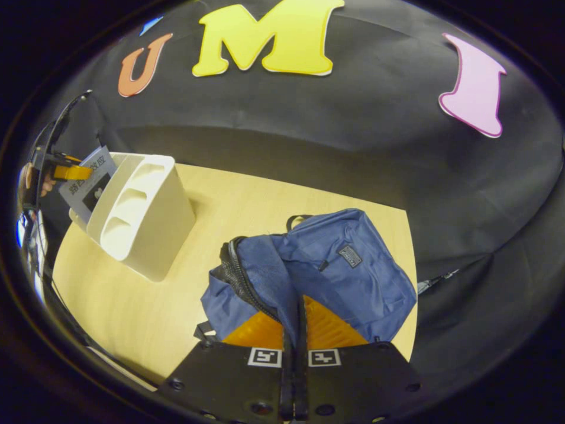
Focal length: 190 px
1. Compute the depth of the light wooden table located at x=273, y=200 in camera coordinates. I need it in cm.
53.6 centimetres
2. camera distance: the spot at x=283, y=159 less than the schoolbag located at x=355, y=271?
No
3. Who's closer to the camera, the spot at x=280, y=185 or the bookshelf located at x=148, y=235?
The bookshelf located at x=148, y=235
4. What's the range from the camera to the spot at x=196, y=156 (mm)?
585 millimetres
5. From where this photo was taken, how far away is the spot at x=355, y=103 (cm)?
33.2 centimetres
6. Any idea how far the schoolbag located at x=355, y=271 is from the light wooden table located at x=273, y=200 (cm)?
30.7 centimetres
